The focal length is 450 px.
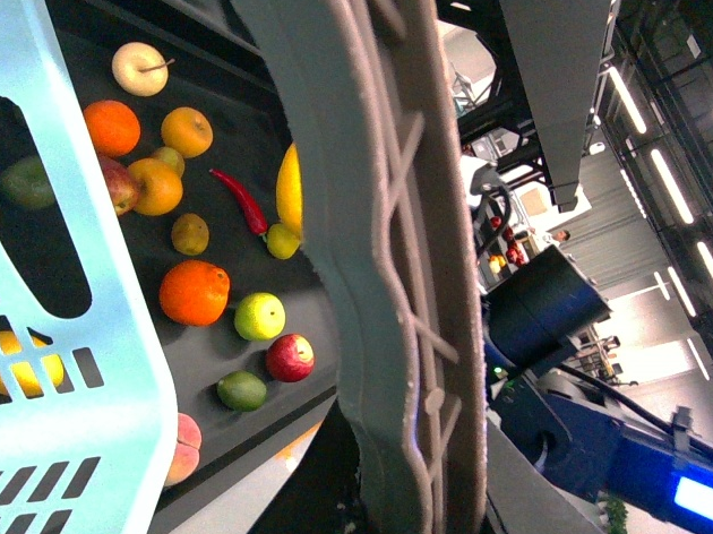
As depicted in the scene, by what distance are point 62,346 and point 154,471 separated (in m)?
0.076

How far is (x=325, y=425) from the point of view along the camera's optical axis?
0.074 metres

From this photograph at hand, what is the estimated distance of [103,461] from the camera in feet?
0.720

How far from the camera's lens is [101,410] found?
0.760 feet

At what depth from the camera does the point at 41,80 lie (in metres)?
0.190

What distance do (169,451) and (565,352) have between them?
24.5 cm

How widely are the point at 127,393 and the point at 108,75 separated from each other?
658 mm

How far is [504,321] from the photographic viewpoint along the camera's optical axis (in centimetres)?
30.9

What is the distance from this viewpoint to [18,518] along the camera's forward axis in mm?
199

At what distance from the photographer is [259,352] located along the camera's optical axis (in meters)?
0.767

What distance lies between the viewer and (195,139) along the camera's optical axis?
0.743 m

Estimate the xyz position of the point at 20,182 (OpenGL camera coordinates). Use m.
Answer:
(-0.363, 0.091, -0.483)

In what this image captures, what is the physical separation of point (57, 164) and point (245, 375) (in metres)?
0.509

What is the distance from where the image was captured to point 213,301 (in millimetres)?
618

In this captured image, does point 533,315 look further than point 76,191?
Yes

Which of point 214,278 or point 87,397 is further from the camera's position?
point 214,278

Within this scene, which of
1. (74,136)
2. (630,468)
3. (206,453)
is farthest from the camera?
(206,453)

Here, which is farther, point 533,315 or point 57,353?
point 533,315

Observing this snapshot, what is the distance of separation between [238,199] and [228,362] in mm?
321

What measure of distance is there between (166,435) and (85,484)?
0.132 ft

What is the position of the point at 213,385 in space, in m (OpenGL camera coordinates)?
(-0.211, -0.174, -0.659)

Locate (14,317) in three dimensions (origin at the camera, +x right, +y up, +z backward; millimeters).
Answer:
(-171, -25, -221)

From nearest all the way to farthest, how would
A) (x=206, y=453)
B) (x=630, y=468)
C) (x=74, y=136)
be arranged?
(x=74, y=136)
(x=630, y=468)
(x=206, y=453)
